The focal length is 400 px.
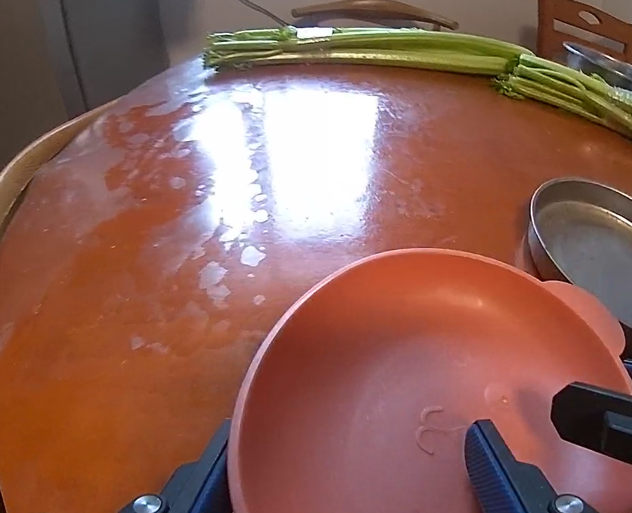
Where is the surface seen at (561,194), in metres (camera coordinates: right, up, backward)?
(0.165, 0.049, -0.232)

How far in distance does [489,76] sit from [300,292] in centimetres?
42.1

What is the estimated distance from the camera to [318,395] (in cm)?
12.5

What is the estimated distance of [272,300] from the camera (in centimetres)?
18.8

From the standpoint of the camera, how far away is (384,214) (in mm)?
232

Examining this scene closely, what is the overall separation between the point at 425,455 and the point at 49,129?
832 mm

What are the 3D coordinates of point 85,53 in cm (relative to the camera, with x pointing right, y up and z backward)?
(-48.7, 44.4, -64.8)

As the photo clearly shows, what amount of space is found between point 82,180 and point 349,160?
21.6 centimetres

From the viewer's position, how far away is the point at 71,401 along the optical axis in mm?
150

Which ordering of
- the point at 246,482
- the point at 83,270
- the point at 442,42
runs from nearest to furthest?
the point at 246,482 < the point at 83,270 < the point at 442,42

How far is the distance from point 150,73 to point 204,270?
1082 millimetres

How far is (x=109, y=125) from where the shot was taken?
0.360 metres

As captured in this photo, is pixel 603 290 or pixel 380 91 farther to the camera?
pixel 380 91

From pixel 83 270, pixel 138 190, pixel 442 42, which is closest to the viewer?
pixel 83 270

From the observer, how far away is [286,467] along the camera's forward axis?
10.2 cm

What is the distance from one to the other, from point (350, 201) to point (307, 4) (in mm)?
1158

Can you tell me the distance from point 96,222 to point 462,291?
23.2 centimetres

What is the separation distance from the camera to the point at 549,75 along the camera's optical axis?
0.382m

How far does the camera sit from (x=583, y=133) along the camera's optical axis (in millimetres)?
348

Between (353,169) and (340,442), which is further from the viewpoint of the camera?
(353,169)

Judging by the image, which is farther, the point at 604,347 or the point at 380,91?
the point at 380,91

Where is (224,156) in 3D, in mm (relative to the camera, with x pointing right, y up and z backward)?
(-69, 77, -289)

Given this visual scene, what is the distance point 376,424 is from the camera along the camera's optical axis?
0.409 feet
